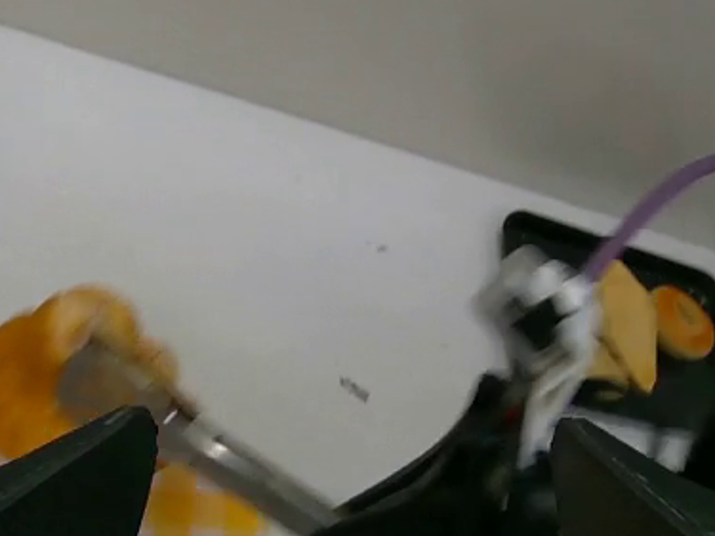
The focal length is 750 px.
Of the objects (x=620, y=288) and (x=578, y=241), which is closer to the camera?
(x=620, y=288)

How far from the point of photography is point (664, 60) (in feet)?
2.462

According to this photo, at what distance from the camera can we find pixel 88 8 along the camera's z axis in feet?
2.334

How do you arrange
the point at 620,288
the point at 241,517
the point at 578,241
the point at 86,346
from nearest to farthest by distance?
the point at 86,346, the point at 241,517, the point at 620,288, the point at 578,241

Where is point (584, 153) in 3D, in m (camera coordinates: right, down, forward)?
(0.260, -0.130, 0.865)

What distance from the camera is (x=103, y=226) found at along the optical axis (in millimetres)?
660

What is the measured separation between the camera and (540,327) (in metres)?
0.271

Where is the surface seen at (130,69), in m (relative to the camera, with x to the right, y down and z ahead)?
(-0.223, -0.194, 0.765)

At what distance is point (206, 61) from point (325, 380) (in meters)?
0.338

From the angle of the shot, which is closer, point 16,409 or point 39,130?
point 16,409

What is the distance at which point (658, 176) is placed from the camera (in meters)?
0.899

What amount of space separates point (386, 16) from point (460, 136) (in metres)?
0.180

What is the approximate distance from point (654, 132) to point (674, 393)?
293 mm

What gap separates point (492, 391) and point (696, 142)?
25.80 inches

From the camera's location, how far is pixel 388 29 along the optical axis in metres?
0.728

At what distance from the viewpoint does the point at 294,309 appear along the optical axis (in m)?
0.692

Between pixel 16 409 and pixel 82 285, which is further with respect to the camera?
pixel 82 285

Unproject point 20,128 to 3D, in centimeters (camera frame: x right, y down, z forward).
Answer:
(-29.6, -12.1, 67.8)

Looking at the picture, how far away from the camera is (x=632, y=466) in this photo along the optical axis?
10.8 centimetres

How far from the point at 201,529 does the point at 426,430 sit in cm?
23.5

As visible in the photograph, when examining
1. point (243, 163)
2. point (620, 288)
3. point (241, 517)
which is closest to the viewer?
point (241, 517)

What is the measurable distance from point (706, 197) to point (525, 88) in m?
0.313

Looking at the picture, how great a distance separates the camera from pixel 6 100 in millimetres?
689
